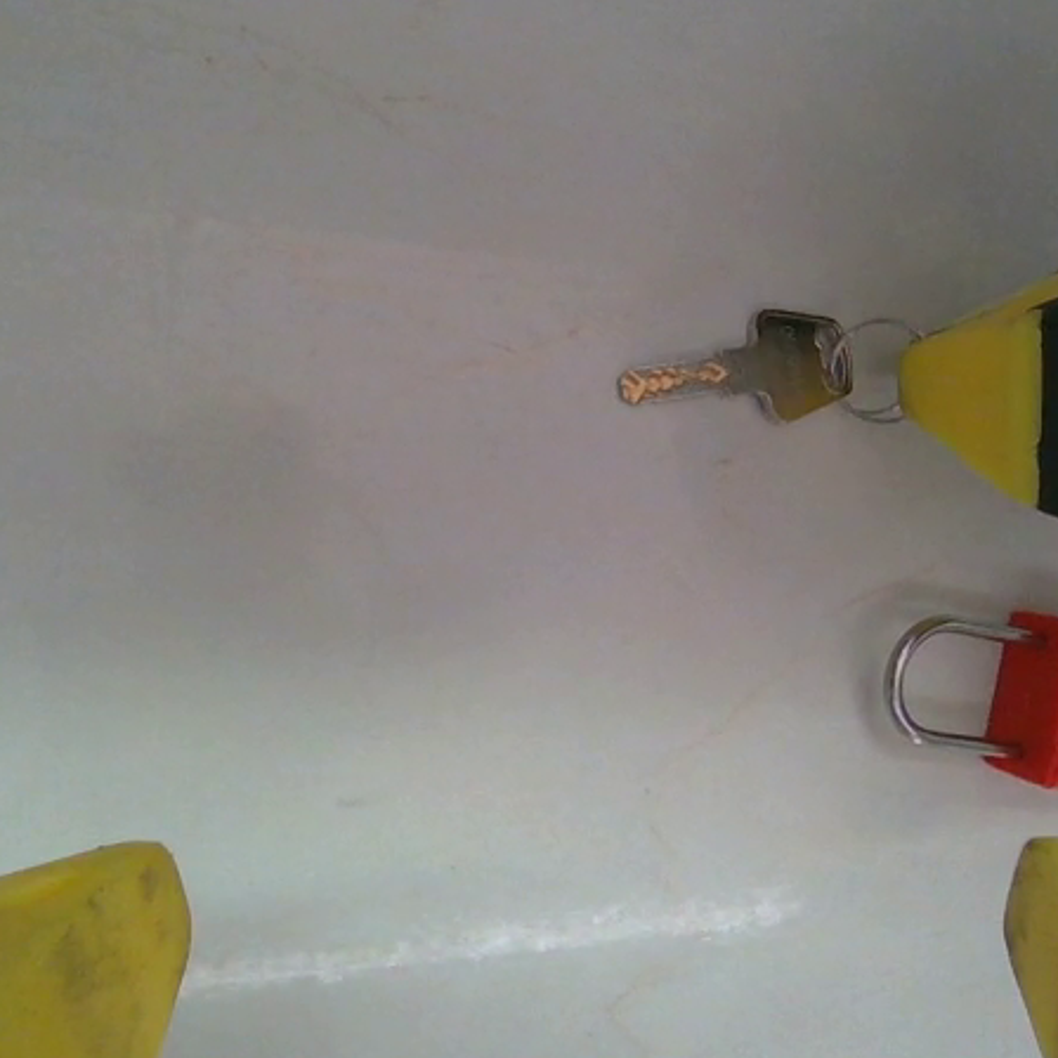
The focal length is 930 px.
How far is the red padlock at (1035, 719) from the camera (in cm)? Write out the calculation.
Physical size ≈ 3.8 cm
Endpoints: (1023, 777), (1057, 618)
Size in pixels = √((1057 - 1023)² + (777 - 618)²) = 163 px
Depth = focal length · physical size / size in pixels = 930 · 3.8 / 163 = 21.7 cm
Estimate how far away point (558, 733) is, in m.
0.187
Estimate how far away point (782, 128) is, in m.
0.194
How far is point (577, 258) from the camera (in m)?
0.180
